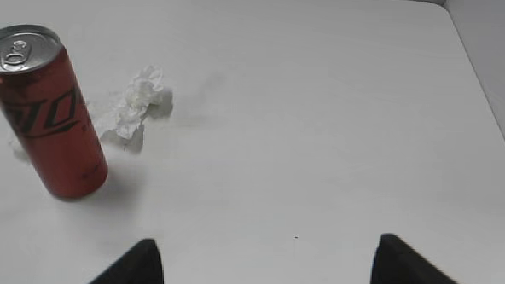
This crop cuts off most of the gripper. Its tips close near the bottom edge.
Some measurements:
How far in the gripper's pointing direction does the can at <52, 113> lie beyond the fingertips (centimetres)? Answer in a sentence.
The can at <52, 113> lies ahead of the gripper tips, along the gripper axis, by 19.4 cm.
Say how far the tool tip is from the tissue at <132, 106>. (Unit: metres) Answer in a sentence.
From the end effector fingertips to the tissue at <132, 106> it is 0.357 m.
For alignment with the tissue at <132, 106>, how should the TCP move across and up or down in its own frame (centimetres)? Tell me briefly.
Move the gripper 13.5 cm left and 3.2 cm down.
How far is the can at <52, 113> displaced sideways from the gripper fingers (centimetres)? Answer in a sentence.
The arm's lateral step to align the jaws with the can at <52, 113> is 14.9 cm left.
